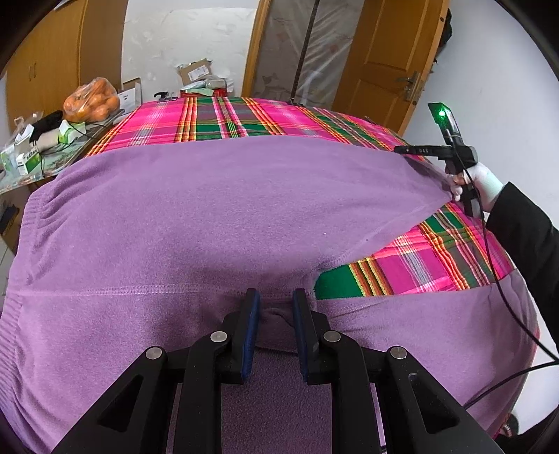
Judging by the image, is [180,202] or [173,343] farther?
[180,202]

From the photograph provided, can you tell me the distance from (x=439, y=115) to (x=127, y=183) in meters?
0.45

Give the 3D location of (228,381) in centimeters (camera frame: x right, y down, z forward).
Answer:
(-1.8, 5.0, 6.3)

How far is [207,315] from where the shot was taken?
0.357 ft

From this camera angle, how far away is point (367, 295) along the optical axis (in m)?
0.15

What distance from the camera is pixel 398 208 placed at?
0.23 m

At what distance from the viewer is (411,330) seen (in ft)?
0.41

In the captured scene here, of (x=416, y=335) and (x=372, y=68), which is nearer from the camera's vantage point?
(x=416, y=335)

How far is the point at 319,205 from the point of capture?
0.19 meters

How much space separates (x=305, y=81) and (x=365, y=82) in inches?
23.23

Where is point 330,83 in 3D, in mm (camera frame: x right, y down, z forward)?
(470, -1404, 1526)

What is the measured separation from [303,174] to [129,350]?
21.8 centimetres

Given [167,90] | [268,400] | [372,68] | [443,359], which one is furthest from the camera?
[167,90]

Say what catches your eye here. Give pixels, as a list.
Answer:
- cluttered side table [42, 146]
- cable [506, 307]
- wooden door [384, 59]

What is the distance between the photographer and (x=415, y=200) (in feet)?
0.83

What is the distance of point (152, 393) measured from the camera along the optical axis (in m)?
0.04

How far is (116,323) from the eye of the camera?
0.09m

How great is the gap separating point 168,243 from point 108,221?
60 mm
